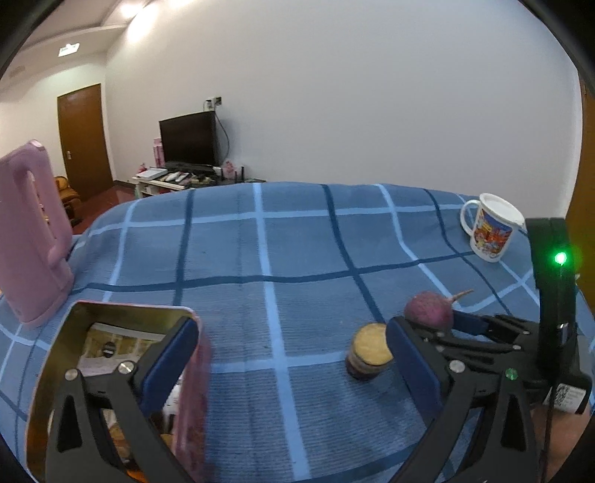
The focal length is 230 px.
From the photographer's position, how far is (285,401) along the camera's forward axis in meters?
0.14

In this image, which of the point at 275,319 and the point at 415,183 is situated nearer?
the point at 275,319

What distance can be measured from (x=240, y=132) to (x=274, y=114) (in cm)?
32.0

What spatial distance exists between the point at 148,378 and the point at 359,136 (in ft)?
4.29

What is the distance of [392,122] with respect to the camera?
0.95 m

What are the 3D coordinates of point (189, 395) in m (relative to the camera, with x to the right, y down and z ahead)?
(-0.064, 0.089, 0.113)

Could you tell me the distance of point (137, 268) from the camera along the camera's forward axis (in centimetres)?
24.2

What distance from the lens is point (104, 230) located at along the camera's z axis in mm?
265

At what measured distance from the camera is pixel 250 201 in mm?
314

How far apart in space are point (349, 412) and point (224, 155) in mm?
1797

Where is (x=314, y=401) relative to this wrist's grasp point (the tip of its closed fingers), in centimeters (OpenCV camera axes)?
(1.7, 7.6, 1.3)

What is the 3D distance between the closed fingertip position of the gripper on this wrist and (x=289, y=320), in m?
0.08

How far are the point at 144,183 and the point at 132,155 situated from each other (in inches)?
48.22

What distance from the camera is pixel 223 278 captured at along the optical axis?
0.807 ft

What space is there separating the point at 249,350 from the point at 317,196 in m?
0.24

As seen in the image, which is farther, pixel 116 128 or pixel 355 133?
pixel 116 128

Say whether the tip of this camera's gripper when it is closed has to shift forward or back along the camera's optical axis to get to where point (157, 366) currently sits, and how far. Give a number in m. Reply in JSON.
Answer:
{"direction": "back", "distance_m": 0.059}

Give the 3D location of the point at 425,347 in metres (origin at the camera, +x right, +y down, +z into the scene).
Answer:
(0.058, 0.040, 0.080)

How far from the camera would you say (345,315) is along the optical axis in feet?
0.71

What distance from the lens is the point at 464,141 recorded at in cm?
79.5

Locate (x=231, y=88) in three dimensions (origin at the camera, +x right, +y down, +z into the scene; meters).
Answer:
(-0.433, -1.184, 1.272)

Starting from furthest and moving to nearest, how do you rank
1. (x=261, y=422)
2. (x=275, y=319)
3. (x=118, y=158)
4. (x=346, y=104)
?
(x=118, y=158) → (x=346, y=104) → (x=275, y=319) → (x=261, y=422)

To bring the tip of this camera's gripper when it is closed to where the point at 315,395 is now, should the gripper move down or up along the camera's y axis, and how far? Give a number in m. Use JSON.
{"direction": "down", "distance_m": 0.073}

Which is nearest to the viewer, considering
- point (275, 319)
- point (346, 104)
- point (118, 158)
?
point (275, 319)

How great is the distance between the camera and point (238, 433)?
0.397 ft

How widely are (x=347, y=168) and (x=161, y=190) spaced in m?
1.50

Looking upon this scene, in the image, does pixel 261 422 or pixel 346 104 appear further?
pixel 346 104
